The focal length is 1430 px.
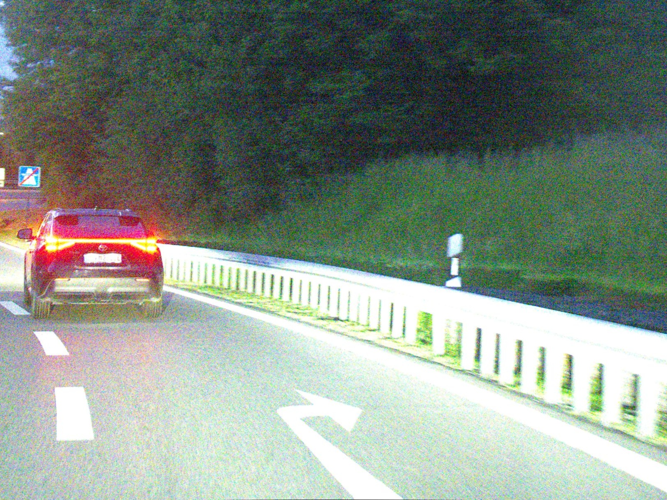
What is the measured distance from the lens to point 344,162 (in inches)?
1374

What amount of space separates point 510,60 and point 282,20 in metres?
6.66

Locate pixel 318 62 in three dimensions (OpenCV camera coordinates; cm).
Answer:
(-36, -457, 3490)

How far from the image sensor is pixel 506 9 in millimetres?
31840

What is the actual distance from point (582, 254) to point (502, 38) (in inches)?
780

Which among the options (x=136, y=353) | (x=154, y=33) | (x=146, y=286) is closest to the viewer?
(x=136, y=353)

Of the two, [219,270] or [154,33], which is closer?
[219,270]

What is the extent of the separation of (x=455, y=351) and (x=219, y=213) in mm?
25234

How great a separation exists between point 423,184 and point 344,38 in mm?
5949

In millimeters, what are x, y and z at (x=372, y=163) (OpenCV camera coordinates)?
(947, -2129, 35182)

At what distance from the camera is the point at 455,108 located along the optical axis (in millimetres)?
35363

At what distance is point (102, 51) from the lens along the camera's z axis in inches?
2721

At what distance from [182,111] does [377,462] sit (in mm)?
35796

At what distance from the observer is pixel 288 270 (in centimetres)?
2479

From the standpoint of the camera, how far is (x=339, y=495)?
795cm

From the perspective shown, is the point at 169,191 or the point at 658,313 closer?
the point at 658,313

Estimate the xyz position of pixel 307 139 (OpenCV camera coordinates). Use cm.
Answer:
(-65, -269, 3506)

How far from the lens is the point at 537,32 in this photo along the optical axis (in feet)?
106

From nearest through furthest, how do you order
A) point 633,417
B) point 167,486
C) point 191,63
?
point 167,486 < point 633,417 < point 191,63

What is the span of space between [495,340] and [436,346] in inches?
136

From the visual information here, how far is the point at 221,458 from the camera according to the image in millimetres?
9159

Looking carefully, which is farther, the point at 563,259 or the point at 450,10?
the point at 450,10

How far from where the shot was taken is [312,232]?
3045 cm
